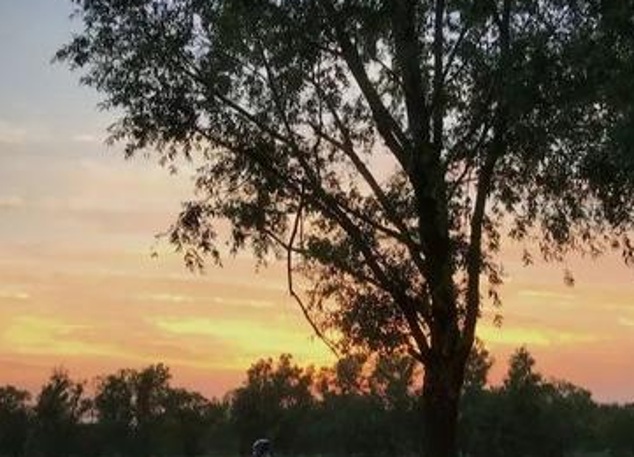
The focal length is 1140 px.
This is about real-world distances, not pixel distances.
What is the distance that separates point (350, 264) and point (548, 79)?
338cm

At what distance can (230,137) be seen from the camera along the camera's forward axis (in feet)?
47.4

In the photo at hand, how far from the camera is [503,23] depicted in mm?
13358

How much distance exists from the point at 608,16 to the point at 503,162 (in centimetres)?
229

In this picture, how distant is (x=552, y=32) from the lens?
13055 mm

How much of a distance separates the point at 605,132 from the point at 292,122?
156 inches

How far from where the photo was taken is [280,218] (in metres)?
14.5

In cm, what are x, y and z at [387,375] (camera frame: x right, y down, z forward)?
(93, 195, 1502)

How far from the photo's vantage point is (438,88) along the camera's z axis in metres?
13.5

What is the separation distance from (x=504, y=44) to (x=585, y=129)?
1366mm

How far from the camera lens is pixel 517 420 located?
74291 mm

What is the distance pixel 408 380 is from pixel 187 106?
538 cm

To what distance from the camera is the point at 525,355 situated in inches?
3101

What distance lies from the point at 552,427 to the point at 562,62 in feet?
221

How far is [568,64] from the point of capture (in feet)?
40.8

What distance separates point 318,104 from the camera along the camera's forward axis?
14.5 m

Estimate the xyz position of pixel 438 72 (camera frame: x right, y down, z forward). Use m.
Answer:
(1.45, -1.85, 13.60)

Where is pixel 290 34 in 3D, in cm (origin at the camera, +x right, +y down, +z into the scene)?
(-32, -235, 1387)
